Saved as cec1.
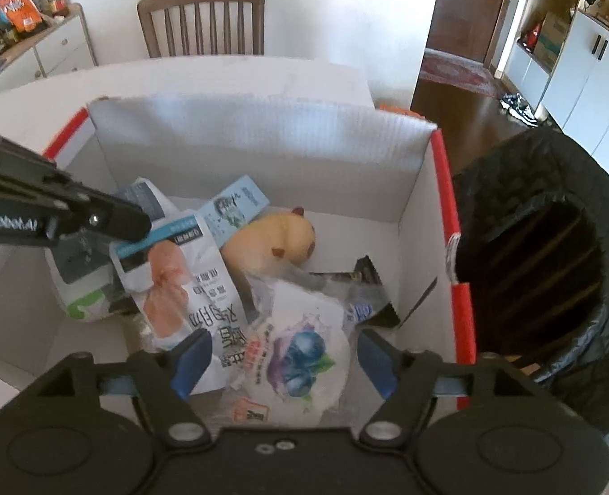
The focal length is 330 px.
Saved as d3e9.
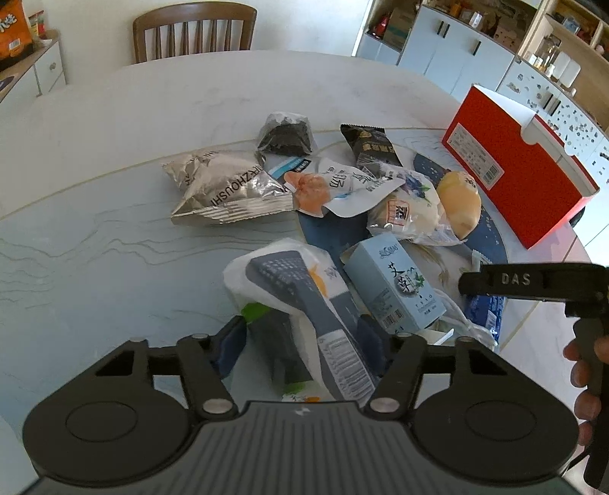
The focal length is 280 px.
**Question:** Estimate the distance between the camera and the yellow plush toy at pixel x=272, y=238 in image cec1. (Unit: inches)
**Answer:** The yellow plush toy at pixel x=272, y=238 in image cec1 sits about 8.9 inches away.

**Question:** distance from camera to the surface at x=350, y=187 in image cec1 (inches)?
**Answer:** It's roughly 10.5 inches from the lens.

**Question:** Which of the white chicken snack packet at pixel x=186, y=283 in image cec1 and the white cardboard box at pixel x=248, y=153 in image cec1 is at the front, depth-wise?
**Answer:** The white chicken snack packet is closer.

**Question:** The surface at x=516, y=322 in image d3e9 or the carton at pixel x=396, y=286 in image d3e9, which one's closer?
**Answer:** The carton at pixel x=396, y=286 in image d3e9 is closest.

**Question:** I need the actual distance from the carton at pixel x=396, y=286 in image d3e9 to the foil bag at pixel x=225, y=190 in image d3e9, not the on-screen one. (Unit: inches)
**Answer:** My estimate is 5.2 inches.

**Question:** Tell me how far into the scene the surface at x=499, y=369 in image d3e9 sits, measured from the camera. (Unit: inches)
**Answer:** I'd estimate 2.6 inches.

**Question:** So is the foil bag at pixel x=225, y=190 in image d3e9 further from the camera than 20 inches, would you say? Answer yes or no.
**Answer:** no

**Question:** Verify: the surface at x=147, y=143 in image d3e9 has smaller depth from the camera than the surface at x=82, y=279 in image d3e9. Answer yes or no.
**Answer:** no

